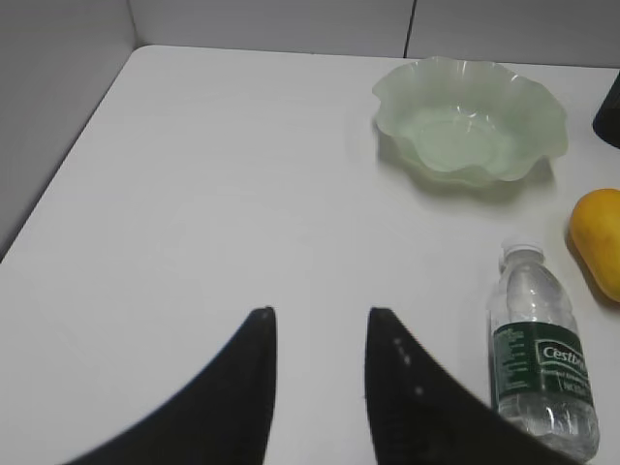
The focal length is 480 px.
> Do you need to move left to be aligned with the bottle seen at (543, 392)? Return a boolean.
False
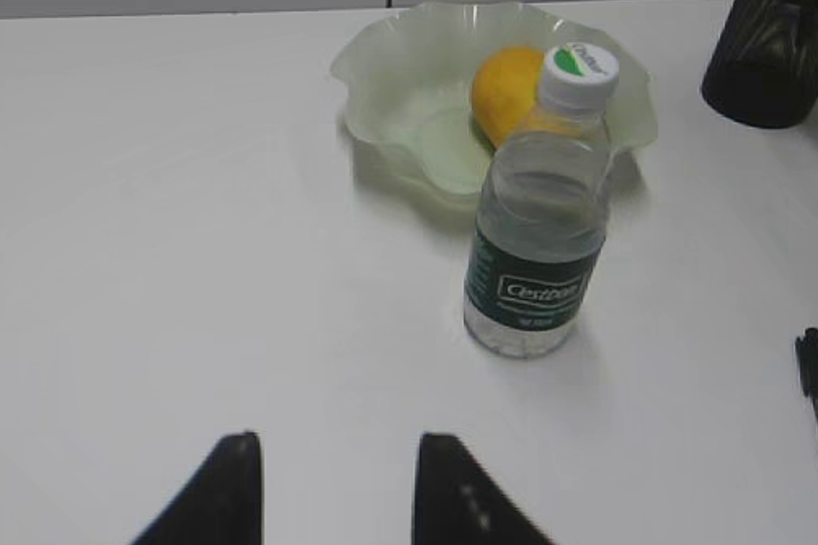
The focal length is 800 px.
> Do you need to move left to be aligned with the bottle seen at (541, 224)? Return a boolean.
False
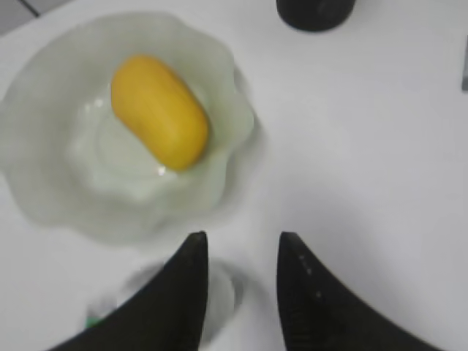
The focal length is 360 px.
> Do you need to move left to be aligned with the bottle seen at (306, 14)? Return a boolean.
False
